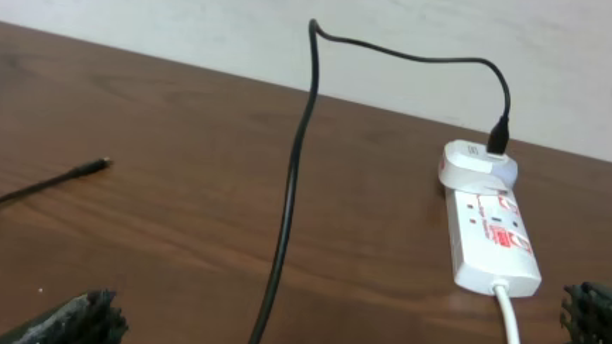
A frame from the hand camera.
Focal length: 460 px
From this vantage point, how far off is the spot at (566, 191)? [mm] ~501 millimeters.
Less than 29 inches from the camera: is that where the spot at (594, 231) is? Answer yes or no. Yes.
